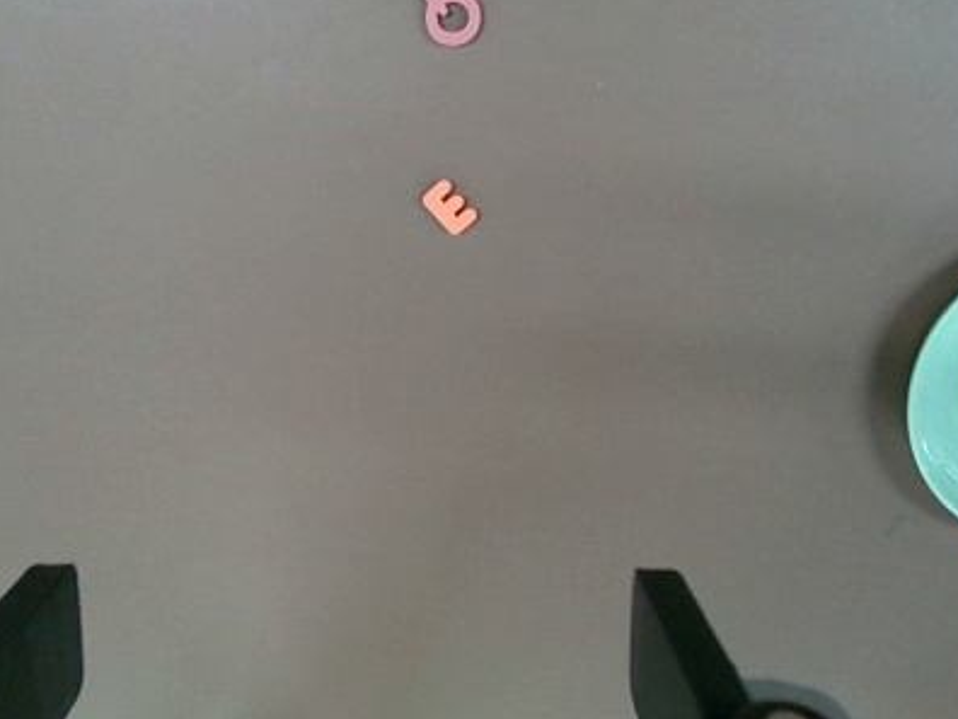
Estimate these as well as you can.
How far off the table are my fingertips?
The tips are 0.431 meters up.
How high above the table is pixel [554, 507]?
It's 0.000 meters up.
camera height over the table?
The camera is at 0.576 meters.
